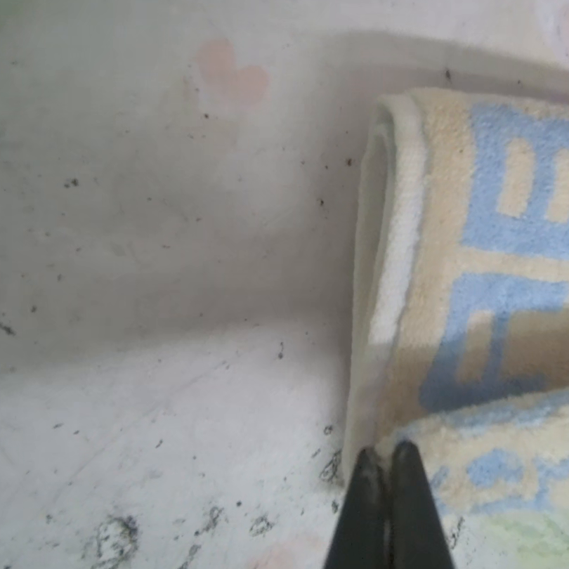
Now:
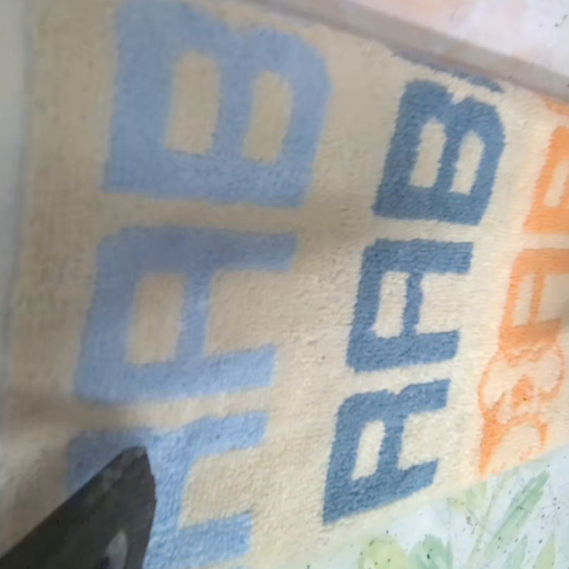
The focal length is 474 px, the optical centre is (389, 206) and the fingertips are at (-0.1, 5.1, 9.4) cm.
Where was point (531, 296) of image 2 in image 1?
out of view
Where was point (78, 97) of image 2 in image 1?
[454, 176]
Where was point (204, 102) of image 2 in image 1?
[525, 175]
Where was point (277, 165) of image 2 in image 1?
[566, 225]
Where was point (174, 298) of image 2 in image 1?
[487, 330]
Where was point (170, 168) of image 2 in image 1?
[498, 228]
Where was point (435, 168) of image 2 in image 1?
out of view
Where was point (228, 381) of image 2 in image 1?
[512, 406]
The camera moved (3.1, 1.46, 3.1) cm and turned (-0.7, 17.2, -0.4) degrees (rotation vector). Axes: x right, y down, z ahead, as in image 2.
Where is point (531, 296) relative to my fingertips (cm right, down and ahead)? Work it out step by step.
Same point in image 1: out of view, so can't triangulate
Depth by eye ≈ 17.6 cm
Right of the camera ≈ 5.3 cm
Down from the camera ≈ 3.1 cm
From the fingertips = (right, down, depth) - fingertips = (5.3, 3.1, 17.6) - (-0.1, 5.1, 9.4) = (5.4, -2.0, 8.2) cm
Would the fingertips close on that exact spot? no
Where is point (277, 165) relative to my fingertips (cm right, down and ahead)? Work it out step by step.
Same point in image 1: (566, 225)
Lens distortion: small
Corrected for the turn = (566, 225) rotated by (0.7, -17.2, 0.4) degrees = (416, 219)
Shift in x = 416 - 277 = 139 px
Pixels from centre = 416 - 389 = 27 px
Depth = (focal length · move right - pixels from centre · move ahead) / shift = (474 · 3.1 - 27 · 3.1) / 139 = (1469.4 - 83.7) / 139 = 1385.7 / 139 = 10.0 cm
Right of the camera = (x - centre x) · depth / focal length = (277 - 389) · 10.0 / 474 = -2.4 cm
Down from the camera = (y - centre y) · depth / focal length = (165 - 206) · 10.0 / 474 = -0.9 cm
From the fingertips = (right, down, depth) - fingertips = (-2.4, -0.9, 10.0) - (-0.1, 5.1, 9.4) = (-2.3, -6.0, 0.6) cm
Would the fingertips close on that exact spot? no
